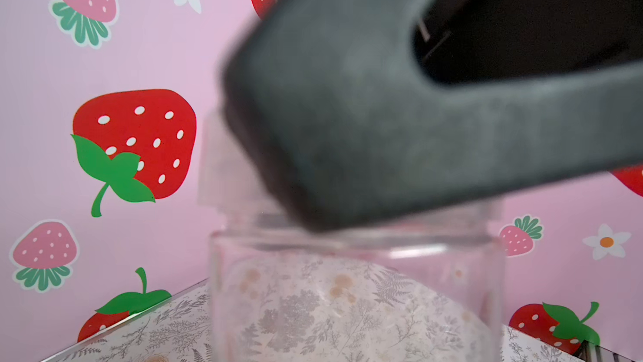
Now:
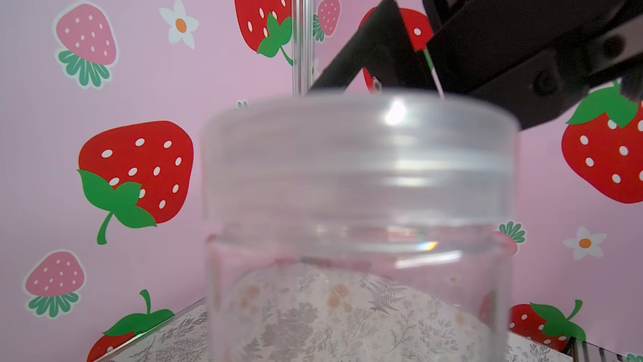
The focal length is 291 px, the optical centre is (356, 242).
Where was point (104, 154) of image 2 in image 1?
[101, 120]
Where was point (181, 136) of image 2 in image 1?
[183, 107]
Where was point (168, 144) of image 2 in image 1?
[169, 114]
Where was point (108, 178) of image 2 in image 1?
[104, 147]
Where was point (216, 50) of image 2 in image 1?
[224, 18]
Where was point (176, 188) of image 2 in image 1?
[176, 163]
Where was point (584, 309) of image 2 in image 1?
[600, 311]
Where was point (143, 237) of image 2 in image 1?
[141, 212]
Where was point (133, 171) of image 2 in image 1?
[131, 141]
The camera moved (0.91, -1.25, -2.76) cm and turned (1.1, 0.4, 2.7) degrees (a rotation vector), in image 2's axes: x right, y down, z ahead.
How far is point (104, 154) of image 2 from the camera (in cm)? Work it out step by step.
In image 1: (101, 120)
Lens distortion: small, but non-square pixels can throw off triangulation
Depth by eye ≈ 44.9 cm
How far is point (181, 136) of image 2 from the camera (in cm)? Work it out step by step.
In image 1: (183, 107)
Lens distortion: small, but non-square pixels can throw off triangulation
Depth by eye ≈ 53.5 cm
